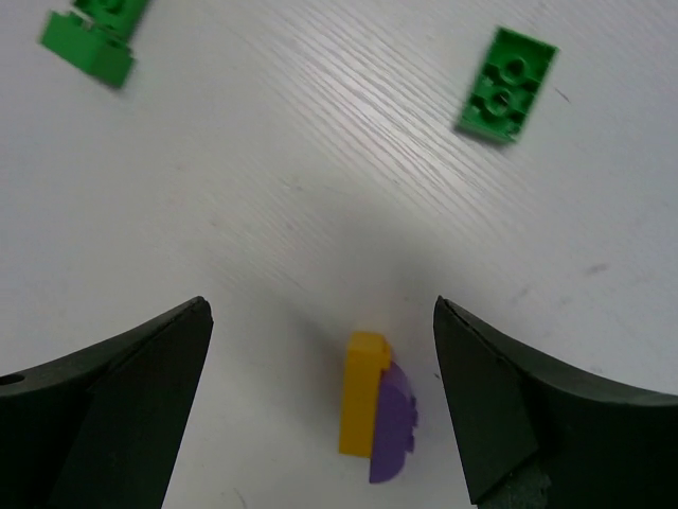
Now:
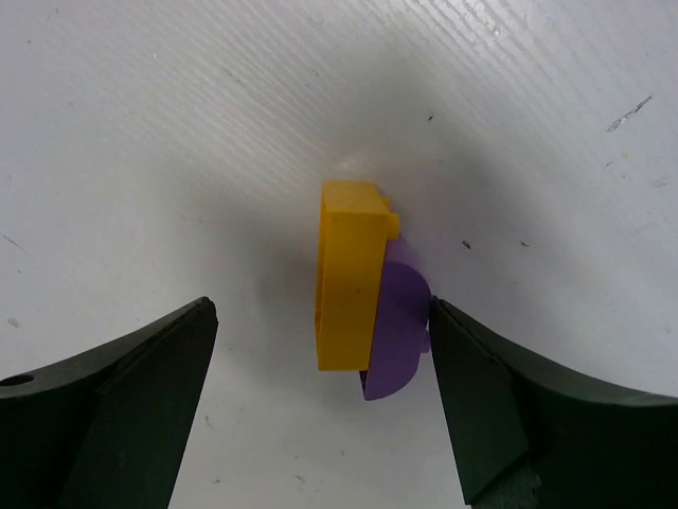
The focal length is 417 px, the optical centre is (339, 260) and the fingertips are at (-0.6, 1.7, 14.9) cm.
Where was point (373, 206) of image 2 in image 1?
[374, 347]
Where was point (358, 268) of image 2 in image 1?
[364, 386]
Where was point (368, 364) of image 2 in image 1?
[370, 455]
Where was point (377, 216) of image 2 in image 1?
[374, 354]
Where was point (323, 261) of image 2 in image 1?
[344, 380]
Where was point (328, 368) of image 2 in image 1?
[345, 452]
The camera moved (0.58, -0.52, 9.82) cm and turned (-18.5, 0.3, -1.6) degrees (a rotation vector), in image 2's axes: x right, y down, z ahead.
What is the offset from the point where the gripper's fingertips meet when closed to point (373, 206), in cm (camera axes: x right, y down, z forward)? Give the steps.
Same point in image 1: (374, 347)
Lens distortion: small
Without the rotation = (374, 347) rotated by (18.5, -0.3, 1.6) degrees = (371, 212)
Parallax in y = 212 - 206 = 6 px, too small to triangulate
Depth by eye ≈ 13.5 cm
Right of the camera = (x - centre x) · depth / focal length = (373 - 339) · 13.5 / 417 = 1.1 cm
Down from the camera = (y - centre y) · depth / focal length = (206 - 260) · 13.5 / 417 = -1.7 cm
Offset = (right, down, depth) - fingertips = (1.1, -1.7, 13.5) - (-0.6, 1.7, 14.9) = (1.7, -3.4, -1.4) cm
Between the fingers? no
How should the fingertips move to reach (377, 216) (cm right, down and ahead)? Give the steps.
Same point in image 1: (374, 354)
Lens distortion: small
Without the rotation = (374, 354) rotated by (18.5, -0.3, 1.6) degrees = (370, 219)
Parallax in x = 370 - 377 = -7 px, too small to triangulate
Depth by eye ≈ 13.0 cm
Right of the camera = (x - centre x) · depth / focal length = (377 - 339) · 13.0 / 417 = 1.2 cm
Down from the camera = (y - centre y) · depth / focal length = (216 - 260) · 13.0 / 417 = -1.4 cm
Offset = (right, down, depth) - fingertips = (1.2, -1.4, 13.0) - (-0.6, 1.7, 14.9) = (1.8, -3.1, -1.9) cm
Between the fingers? no
